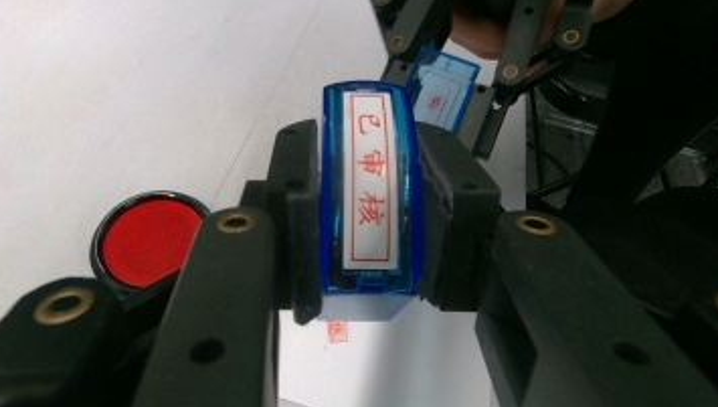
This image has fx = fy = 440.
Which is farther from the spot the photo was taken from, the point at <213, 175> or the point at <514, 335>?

The point at <213, 175>.

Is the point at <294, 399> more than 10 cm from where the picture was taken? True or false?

True.

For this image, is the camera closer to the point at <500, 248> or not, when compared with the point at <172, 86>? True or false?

True.

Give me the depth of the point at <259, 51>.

Approximately 36.3 cm.

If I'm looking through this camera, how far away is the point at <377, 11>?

Approximately 17.6 cm.

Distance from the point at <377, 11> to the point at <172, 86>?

Approximately 21.1 cm.

